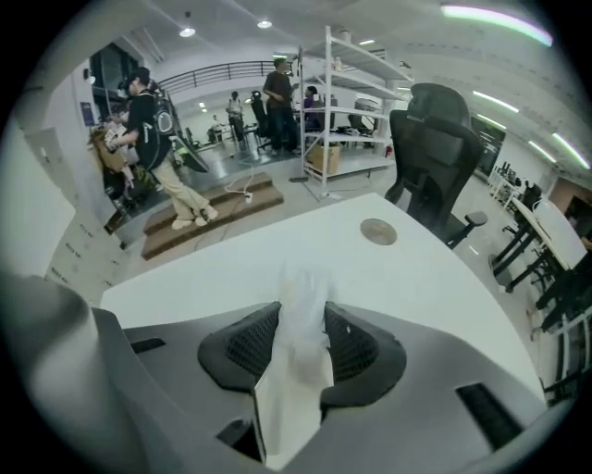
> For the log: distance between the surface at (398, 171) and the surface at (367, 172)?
Measured in 3D, the distance from the surface at (398, 171) to the surface at (367, 172) is 1.95 m.
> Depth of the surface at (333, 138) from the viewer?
From the viewpoint of this photo, the surface at (333, 138) is 1.53 m away.
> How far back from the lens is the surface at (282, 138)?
Seen from the camera, the surface at (282, 138) lies at a depth of 2.65 m.
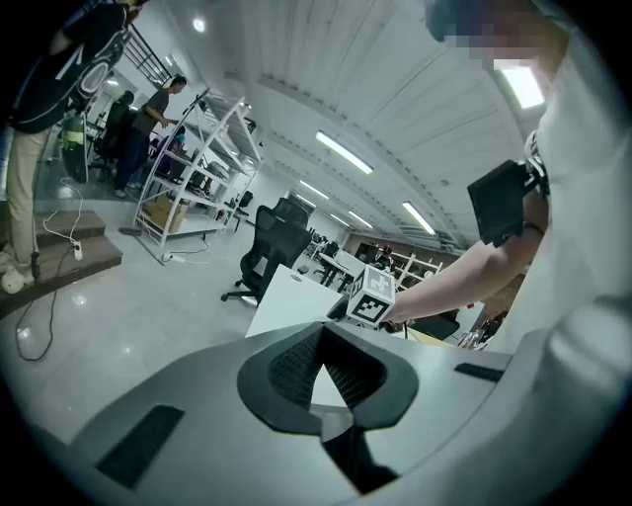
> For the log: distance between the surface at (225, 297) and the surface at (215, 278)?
Measured in 3D, the distance from the surface at (225, 297) to the surface at (215, 278) is 0.41 m.
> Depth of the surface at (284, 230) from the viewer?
From the viewpoint of this photo, the surface at (284, 230) is 1.09 m away.
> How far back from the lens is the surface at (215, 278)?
Seen from the camera, the surface at (215, 278) lies at a depth of 1.53 m.
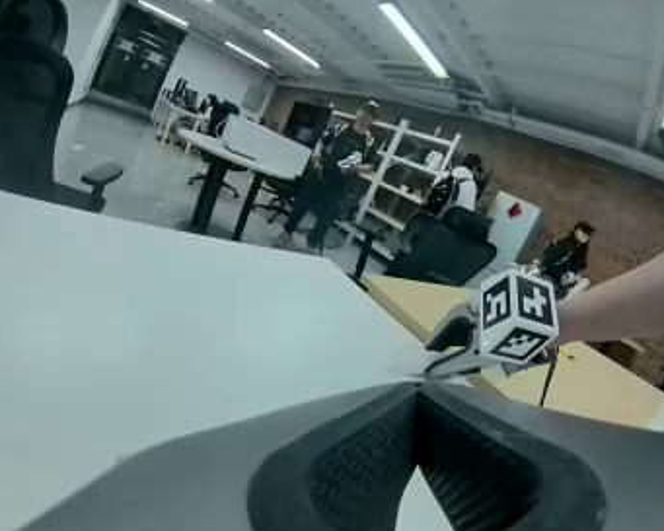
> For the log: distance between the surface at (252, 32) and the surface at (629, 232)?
Measured in 3D, the distance from the surface at (252, 32) to the surface at (629, 232) is 6.73 m.
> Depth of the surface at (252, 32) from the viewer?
From the viewpoint of this photo, the surface at (252, 32) is 4.60 m away.
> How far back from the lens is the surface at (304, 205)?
Seen from the camera, the surface at (304, 205) lies at a depth of 2.92 m.
